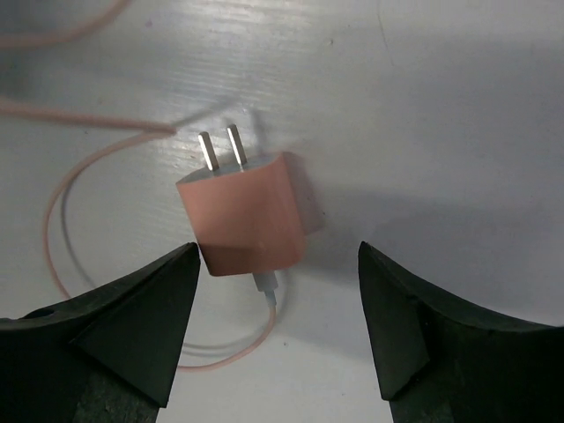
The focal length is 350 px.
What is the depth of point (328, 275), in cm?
16.5
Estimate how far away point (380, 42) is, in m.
0.122
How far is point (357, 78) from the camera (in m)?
0.129
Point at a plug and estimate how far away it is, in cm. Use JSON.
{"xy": [240, 204], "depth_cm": 12.9}
